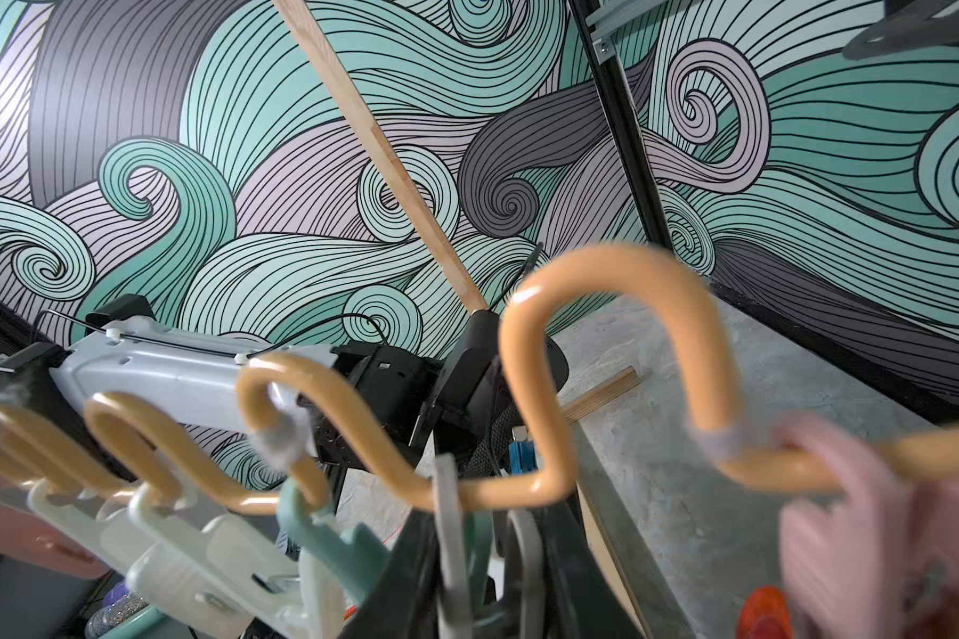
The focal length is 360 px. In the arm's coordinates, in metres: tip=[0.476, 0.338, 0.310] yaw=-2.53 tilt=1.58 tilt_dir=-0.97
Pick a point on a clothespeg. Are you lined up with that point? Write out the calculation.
Clothespeg: at (450, 532)
Spot straight below the gripper: (486, 520)
Gap right in the image: about 0.005 m (measured parallel to the ground, though from here the point appears left of the landing spot)
Gap up in the image: about -0.018 m
Image right, in the arm's axes = (cos(yaw), sin(yaw)) = (cos(-2.53), sin(-2.53)) = (-0.819, -0.574)
Image up, in the arm's axes = (-sin(yaw), cos(yaw)) = (0.574, -0.819)
Move = gap right * image right + gap up * image up = 0.005 * (-0.819, -0.574) + (-0.018) * (0.574, -0.819) = (-0.014, 0.012) m
New position = tip + move = (0.476, 0.338) + (-0.014, 0.012) = (0.462, 0.350) m
Length of the move = sqrt((-0.014)^2 + 0.012^2) = 0.018 m
Lined up (within 0.02 m)? 0.018 < 0.02, so yes
